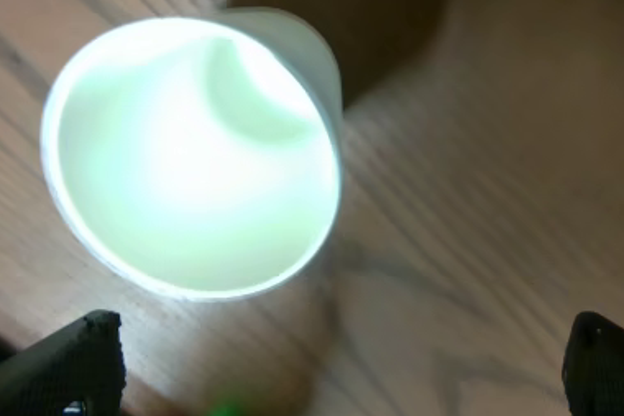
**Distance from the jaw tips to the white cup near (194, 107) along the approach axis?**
approximately 4.7 inches

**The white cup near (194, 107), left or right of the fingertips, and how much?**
left by 2.1 inches

